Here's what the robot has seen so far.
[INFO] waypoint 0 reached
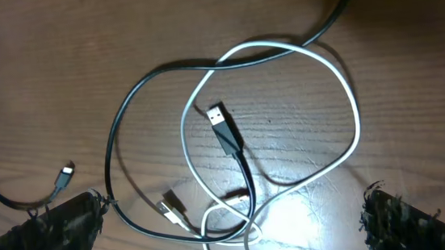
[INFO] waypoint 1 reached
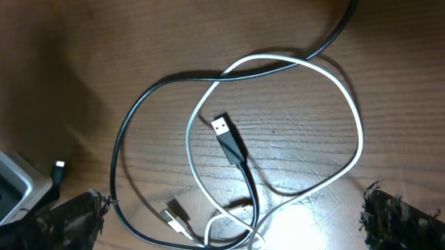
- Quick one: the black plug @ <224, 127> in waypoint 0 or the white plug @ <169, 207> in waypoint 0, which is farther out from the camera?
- The white plug
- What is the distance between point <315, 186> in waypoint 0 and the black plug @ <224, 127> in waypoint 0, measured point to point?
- 8.5 centimeters
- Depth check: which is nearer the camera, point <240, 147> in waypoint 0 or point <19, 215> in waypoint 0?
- Point <240, 147> in waypoint 0
